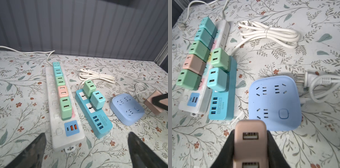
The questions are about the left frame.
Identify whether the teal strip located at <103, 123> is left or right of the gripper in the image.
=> right
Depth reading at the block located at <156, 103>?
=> approx. 8.8 inches
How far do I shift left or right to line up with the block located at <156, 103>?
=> right: 6.6 inches
